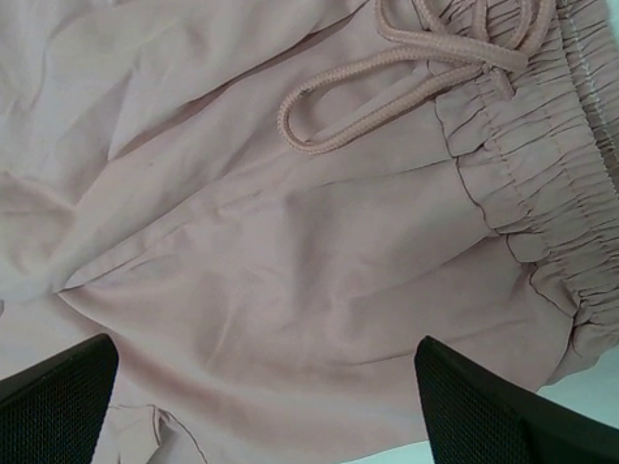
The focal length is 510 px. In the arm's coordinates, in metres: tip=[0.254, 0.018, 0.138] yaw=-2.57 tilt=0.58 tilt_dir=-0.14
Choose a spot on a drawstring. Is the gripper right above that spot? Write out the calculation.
Drawstring: at (475, 56)
Going straight down, the gripper lands at: (377, 216)
Offset right in the image: about 0.034 m
Offset up in the image: about 0.071 m
Image right, in the arm's axes = (cos(yaw), sin(yaw)) = (cos(-2.57), sin(-2.57)) = (-0.841, -0.541)
Image up, in the arm's axes = (-sin(yaw), cos(yaw)) = (0.541, -0.841)
Move = offset right * image right + offset up * image up = 0.034 * (-0.841, -0.541) + 0.071 * (0.541, -0.841) = (0.010, -0.078) m
Target = tip + move = (0.254, 0.018) + (0.010, -0.078) = (0.264, -0.060) m
Length of the move = sqrt(0.010^2 + (-0.078)^2) = 0.079 m
Lined up (within 0.02 m)? 0.079 >= 0.02, so no
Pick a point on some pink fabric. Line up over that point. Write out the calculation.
Pink fabric: at (84, 172)
Going straight down, the gripper lands at: (377, 216)
Offset right in the image: about -0.178 m
Offset up in the image: about -0.003 m
Image right, in the arm's axes = (cos(yaw), sin(yaw)) = (cos(-2.57), sin(-2.57)) = (-0.841, -0.541)
Image up, in the arm's axes = (-sin(yaw), cos(yaw)) = (0.541, -0.841)
Move = offset right * image right + offset up * image up = -0.178 * (-0.841, -0.541) + (-0.003) * (0.541, -0.841) = (0.148, 0.099) m
Target = tip + move = (0.254, 0.018) + (0.148, 0.099) = (0.402, 0.117) m
Length of the move = sqrt(0.148^2 + 0.099^2) = 0.178 m
Lined up already (within 0.02 m)? 0.178 >= 0.02, so no
